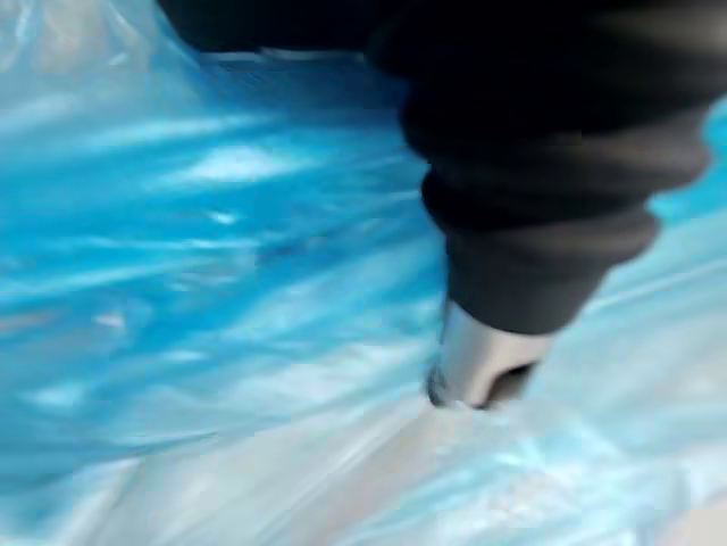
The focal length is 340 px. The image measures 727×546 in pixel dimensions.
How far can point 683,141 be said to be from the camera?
0.364 feet

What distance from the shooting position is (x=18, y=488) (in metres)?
0.17

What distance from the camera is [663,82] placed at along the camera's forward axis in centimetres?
10.2

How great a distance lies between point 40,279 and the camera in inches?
5.90

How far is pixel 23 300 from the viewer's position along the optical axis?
151 mm

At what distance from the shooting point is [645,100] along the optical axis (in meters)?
0.11

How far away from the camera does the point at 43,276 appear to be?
15.0 centimetres

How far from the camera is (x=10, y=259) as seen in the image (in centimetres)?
14.6

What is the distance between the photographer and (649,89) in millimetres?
104
